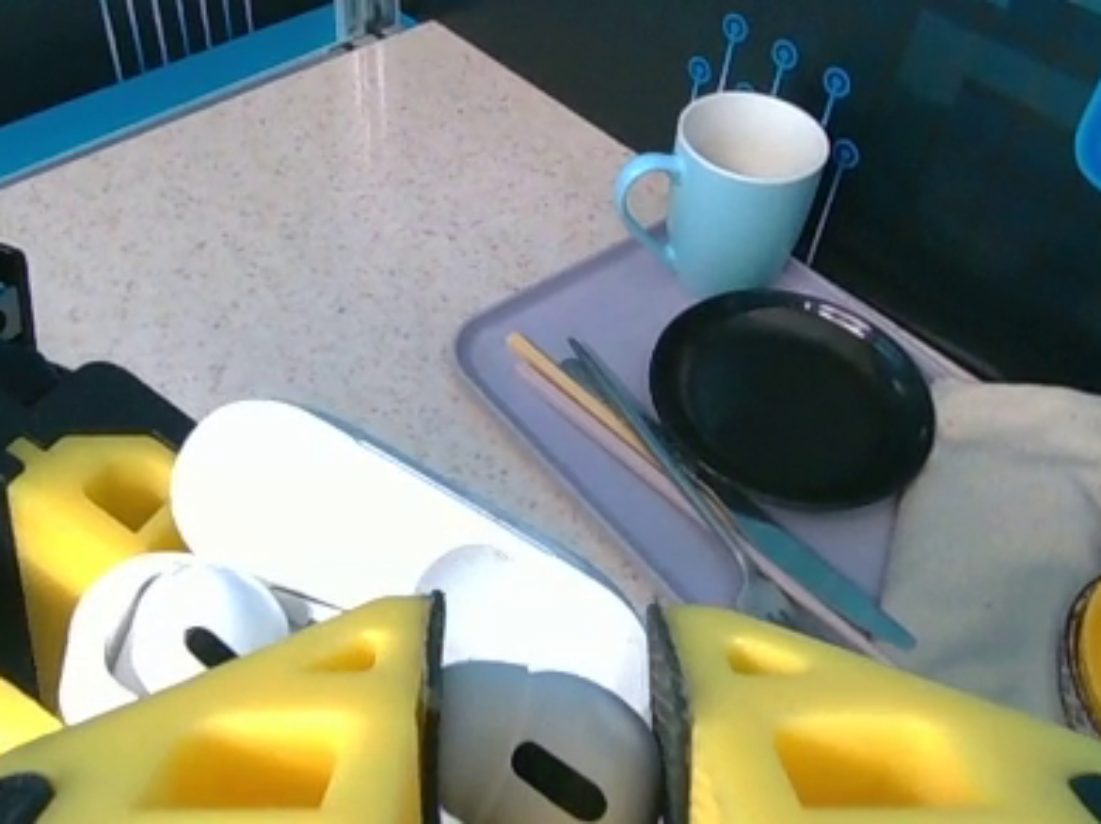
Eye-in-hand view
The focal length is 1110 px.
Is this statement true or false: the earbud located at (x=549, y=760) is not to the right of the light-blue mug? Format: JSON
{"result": "true"}
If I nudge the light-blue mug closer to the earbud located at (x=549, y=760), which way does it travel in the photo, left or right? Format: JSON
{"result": "left"}
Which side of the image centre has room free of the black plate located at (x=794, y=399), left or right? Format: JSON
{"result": "left"}
